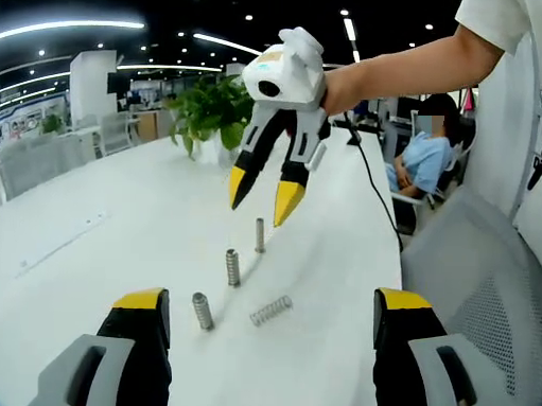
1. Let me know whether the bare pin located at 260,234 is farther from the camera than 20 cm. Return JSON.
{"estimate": true}
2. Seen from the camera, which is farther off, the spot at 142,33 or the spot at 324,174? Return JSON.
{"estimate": "spot at 142,33"}
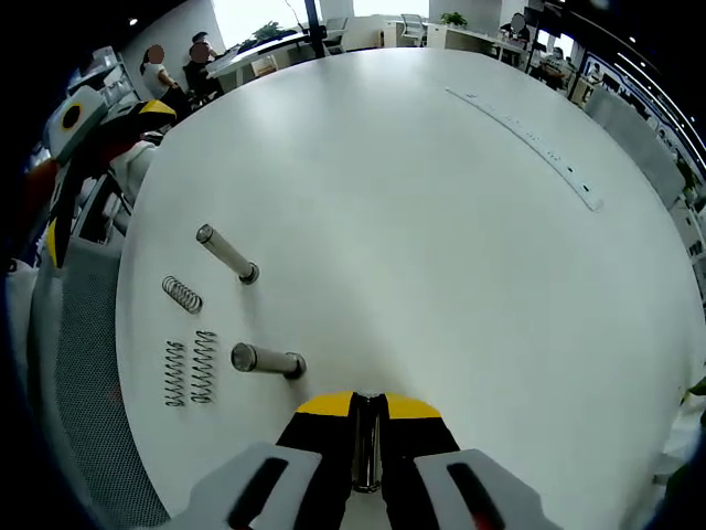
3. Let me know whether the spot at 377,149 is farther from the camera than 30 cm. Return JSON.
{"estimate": false}
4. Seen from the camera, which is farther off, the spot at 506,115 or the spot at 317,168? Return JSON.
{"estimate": "spot at 506,115"}
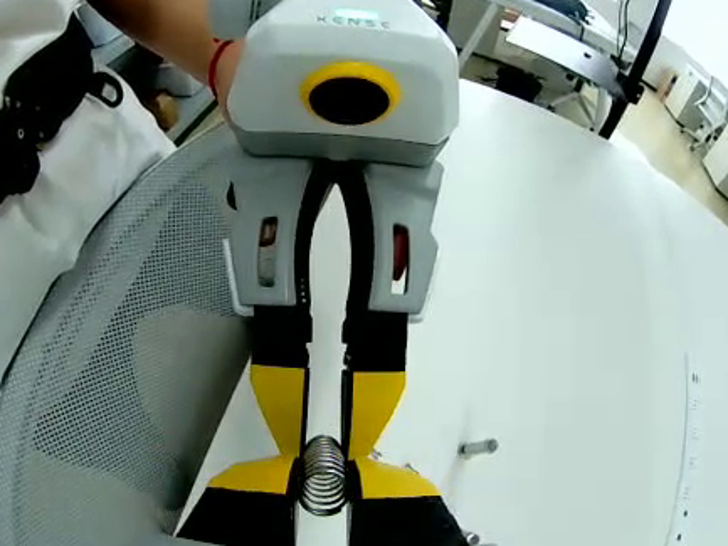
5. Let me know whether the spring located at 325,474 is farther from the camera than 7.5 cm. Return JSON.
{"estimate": true}
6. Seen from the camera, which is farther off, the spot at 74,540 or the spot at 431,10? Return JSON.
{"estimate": "spot at 431,10"}
